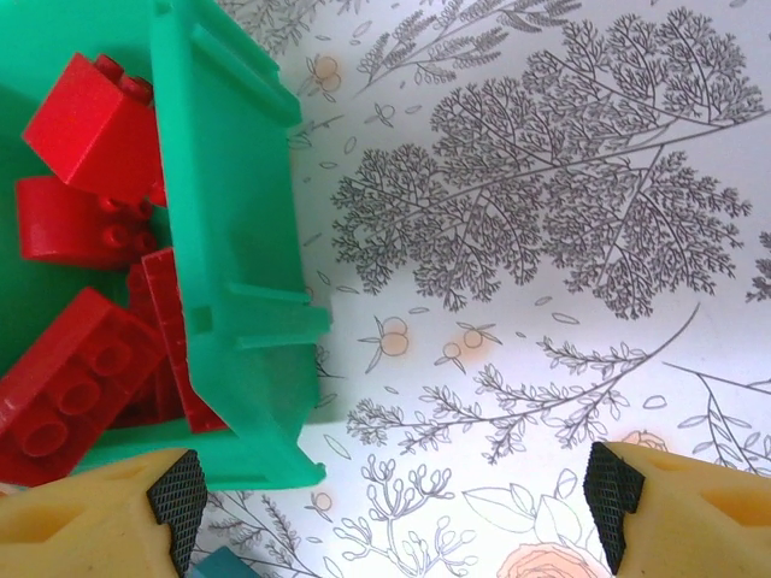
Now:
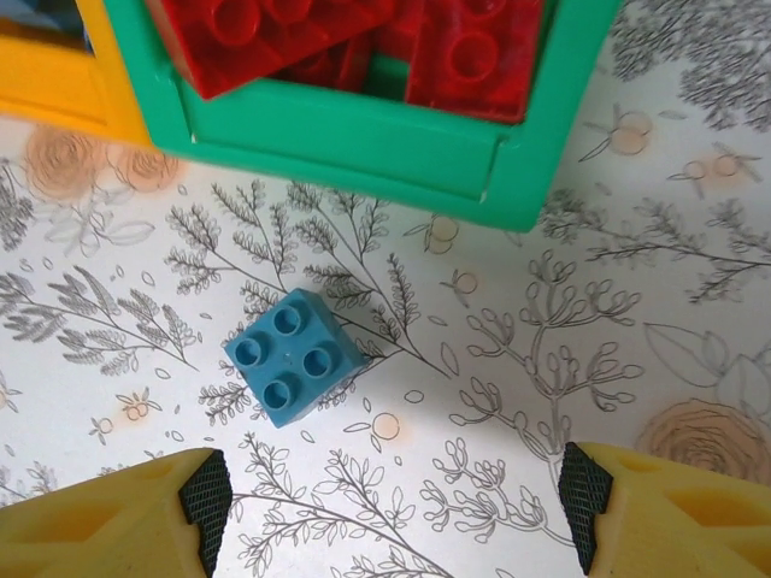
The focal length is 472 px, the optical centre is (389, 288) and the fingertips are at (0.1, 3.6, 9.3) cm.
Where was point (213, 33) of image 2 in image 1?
[31, 455]
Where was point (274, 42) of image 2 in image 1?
[85, 428]
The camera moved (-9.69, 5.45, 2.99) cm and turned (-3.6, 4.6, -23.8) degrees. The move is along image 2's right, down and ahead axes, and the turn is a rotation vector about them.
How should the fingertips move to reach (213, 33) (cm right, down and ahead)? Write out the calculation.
Same point in image 1: (31, 455)
Lens distortion: small
Corrected for the turn = (31, 455) rotated by (3.6, -4.6, 23.8) degrees = (-62, 259)
Shift in x = -62 - 213 = -275 px
Pixels from centre = -62 - 389 = -451 px
Depth = (focal length · move right - pixels from centre · move ahead) / shift = (472 · (-9.69) - (-451) · 2.99) / (-275) = (-4573.68 - (-1348.49)) / (-275) = -3225.19 / (-275) = 11.7 cm
Right of the camera = (x - centre x) · depth / focal length = (213 - 389) · 11.7 / 472 = -4.4 cm
Down from the camera = (y - centre y) · depth / focal length = (33 - 288) · 11.7 / 472 = -6.3 cm
Offset = (right, down, depth) - fingertips = (-4.4, -6.3, 11.7) - (0.1, 3.6, 9.3) = (-4.5, -9.9, 2.4) cm
Between the fingers? no
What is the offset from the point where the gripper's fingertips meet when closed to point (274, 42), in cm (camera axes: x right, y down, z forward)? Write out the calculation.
Same point in image 1: (85, 428)
Lens distortion: small
Corrected for the turn = (85, 428) rotated by (3.6, -4.6, 23.8) degrees = (5, 256)
Shift in x = 5 - 274 = -269 px
Pixels from centre = 5 - 389 = -384 px
Depth = (focal length · move right - pixels from centre · move ahead) / shift = (472 · (-9.69) - (-384) · 2.99) / (-269) = (-4573.68 - (-1148.16)) / (-269) = -3425.52 / (-269) = 12.7 cm
Right of the camera = (x - centre x) · depth / focal length = (274 - 389) · 12.7 / 472 = -3.1 cm
Down from the camera = (y - centre y) · depth / focal length = (42 - 288) · 12.7 / 472 = -6.6 cm
Offset = (right, down, depth) - fingertips = (-3.1, -6.6, 12.7) - (0.1, 3.6, 9.3) = (-3.2, -10.2, 3.4) cm
Between the fingers? no
